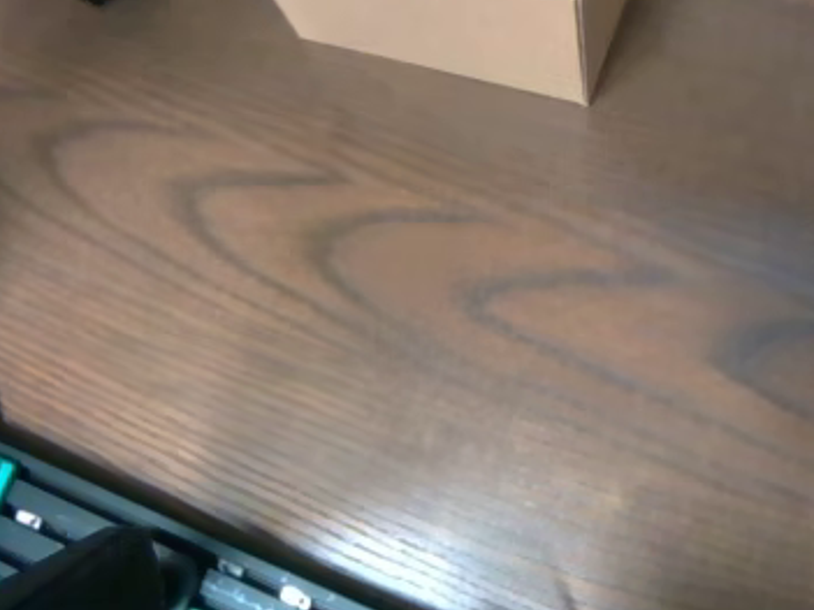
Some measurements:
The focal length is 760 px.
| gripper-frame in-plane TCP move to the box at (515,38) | Right: 0.1 in, up: 1.3 in |
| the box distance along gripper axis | 13.3 in |
